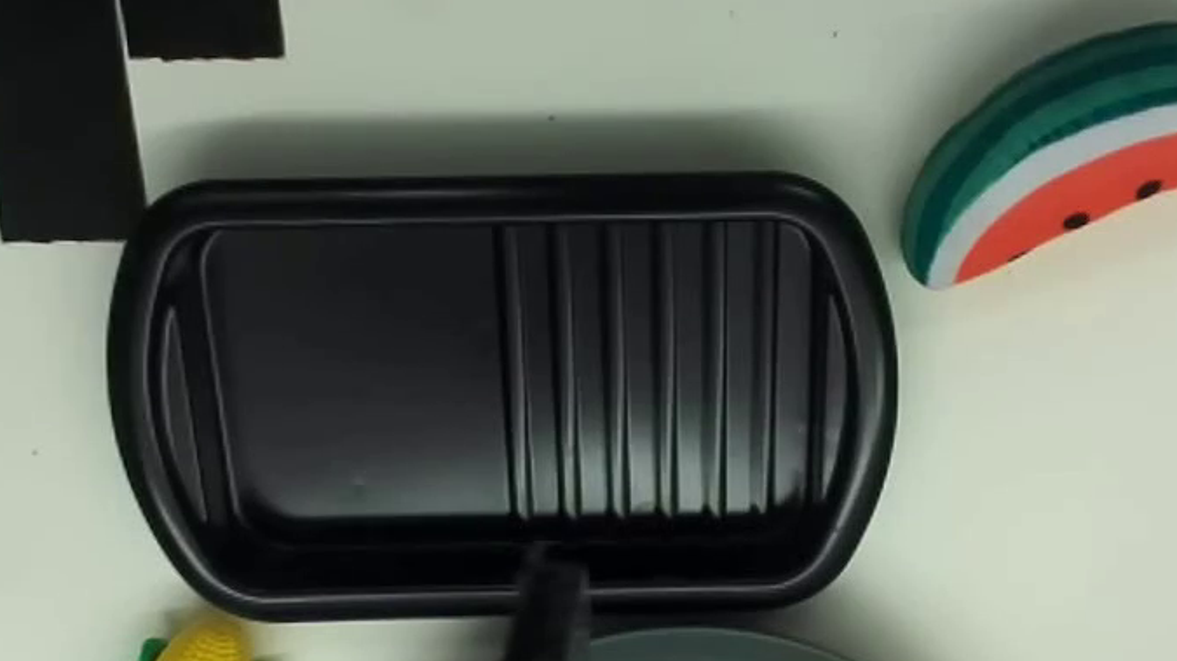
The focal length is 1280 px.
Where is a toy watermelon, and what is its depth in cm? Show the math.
Location: (1172, 105)
Opposite edges: (1067, 50), (1123, 204)
Size in the image = √((1123 − 1067)² + (204 − 50)²) = 164 px
Real size ≈ 5.1 cm
Distance from the camera = focal length × real size ÷ size in the image = 1280 × 5.1 ÷ 164 = 39.8 cm
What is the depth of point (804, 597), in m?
0.451
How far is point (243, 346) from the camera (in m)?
0.438
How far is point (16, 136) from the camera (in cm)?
41.3
